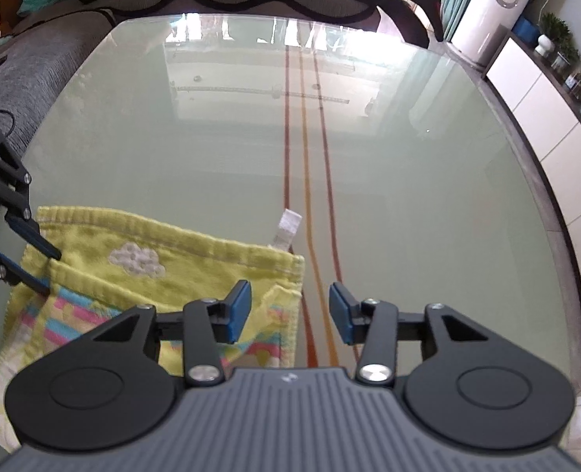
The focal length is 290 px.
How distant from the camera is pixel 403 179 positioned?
0.29 metres

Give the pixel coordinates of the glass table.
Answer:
[405,196]

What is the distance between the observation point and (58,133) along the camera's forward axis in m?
0.25

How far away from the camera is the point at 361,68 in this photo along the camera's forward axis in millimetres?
380

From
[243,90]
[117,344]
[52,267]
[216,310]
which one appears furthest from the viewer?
[243,90]

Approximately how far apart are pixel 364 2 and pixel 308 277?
2.964 ft

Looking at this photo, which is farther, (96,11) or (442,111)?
(96,11)

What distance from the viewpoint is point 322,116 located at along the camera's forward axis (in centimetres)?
31.5

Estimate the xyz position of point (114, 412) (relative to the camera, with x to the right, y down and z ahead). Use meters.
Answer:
(-0.033, 0.034, 0.040)

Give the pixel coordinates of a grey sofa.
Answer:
[32, 74]

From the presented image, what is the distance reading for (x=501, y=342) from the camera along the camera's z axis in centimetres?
5.9

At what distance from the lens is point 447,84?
1.374ft

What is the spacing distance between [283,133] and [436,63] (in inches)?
16.23

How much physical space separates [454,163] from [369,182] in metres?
0.14

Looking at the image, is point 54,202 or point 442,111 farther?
point 442,111

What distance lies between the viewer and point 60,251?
19.8cm

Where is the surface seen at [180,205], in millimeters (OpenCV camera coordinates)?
(-95, -26, 239)

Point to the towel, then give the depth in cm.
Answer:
(193,251), 21.9 cm

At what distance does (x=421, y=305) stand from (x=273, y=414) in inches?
8.94

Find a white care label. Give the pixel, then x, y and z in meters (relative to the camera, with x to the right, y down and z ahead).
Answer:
(287, 228), at (-0.002, -0.007, 0.248)

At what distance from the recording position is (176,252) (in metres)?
0.22
